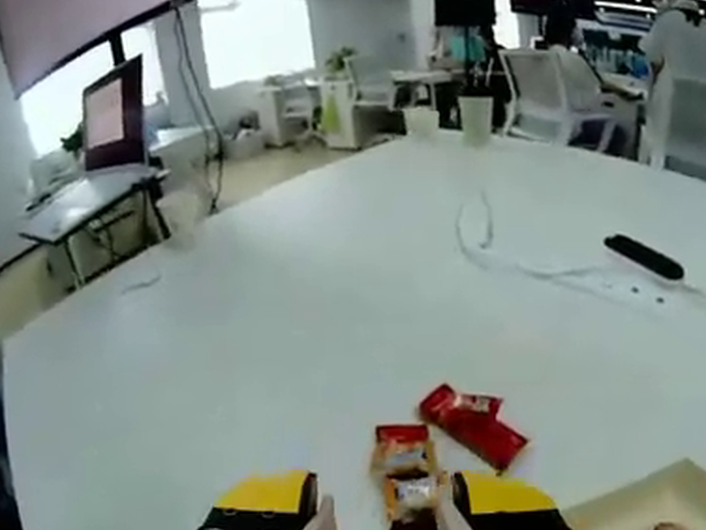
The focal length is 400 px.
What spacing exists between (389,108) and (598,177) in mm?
3047

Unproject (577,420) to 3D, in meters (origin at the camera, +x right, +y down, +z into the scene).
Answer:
(0.165, 0.114, 0.245)

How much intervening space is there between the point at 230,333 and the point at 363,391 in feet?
0.55

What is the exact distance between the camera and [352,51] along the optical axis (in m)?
3.56

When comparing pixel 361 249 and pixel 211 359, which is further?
pixel 361 249

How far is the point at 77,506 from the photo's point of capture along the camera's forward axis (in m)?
0.22

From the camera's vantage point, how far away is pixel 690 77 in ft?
3.12

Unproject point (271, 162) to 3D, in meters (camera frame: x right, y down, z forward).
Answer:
(-0.871, -1.083, 4.054)

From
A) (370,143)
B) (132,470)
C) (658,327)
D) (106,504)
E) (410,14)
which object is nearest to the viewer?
(106,504)

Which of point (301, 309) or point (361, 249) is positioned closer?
point (301, 309)

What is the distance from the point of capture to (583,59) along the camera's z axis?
5.166 ft

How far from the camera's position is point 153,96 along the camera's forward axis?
3.84 metres

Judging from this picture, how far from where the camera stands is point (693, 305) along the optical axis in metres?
0.32

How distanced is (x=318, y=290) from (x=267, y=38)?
5197 millimetres

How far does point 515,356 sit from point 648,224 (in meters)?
0.37

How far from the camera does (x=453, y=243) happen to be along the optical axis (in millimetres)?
496

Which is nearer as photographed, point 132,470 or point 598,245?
point 132,470

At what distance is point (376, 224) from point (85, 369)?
438 mm

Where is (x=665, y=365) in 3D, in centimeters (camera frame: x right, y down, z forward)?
(27.5, 8.6, 26.3)

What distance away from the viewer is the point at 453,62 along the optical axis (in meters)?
3.63

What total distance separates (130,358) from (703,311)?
2.087ft

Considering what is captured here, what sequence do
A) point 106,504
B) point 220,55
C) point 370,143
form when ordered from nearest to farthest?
point 106,504 < point 370,143 < point 220,55

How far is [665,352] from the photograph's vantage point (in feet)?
0.90
